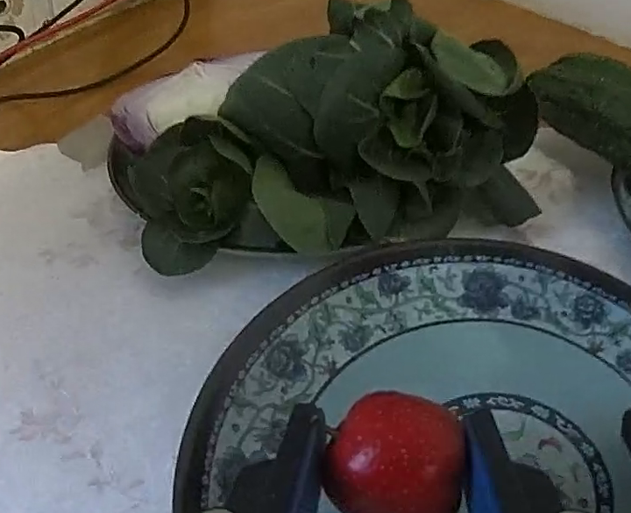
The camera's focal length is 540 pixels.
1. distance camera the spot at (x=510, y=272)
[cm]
18.2
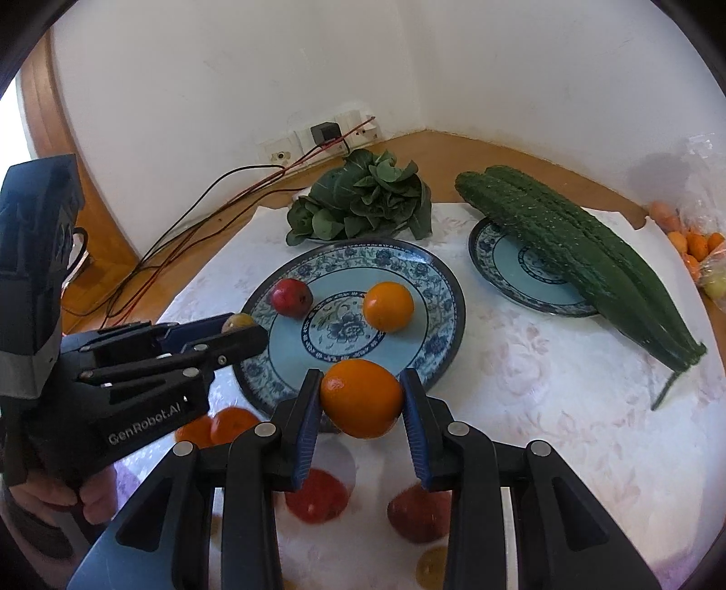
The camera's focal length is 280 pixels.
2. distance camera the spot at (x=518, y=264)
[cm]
21.2
